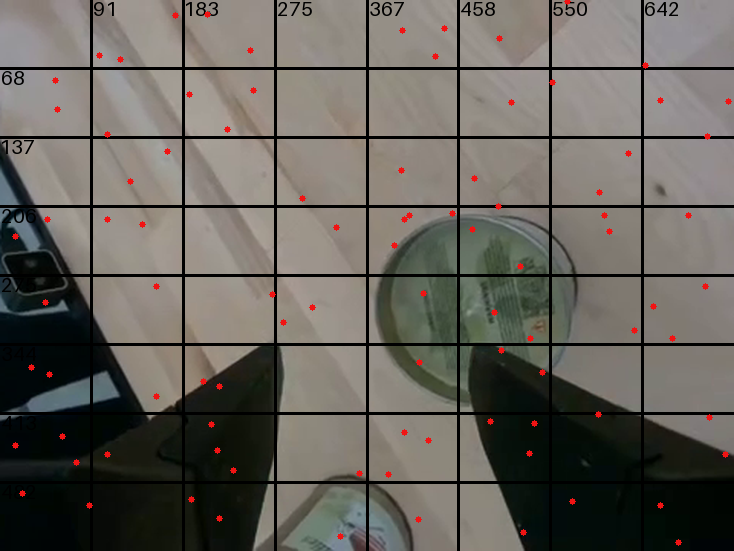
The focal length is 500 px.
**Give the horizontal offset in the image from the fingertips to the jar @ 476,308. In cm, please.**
5.3 centimeters to the right, more or less.

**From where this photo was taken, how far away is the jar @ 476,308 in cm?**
Roughly 20.9 centimeters from the viewpoint.

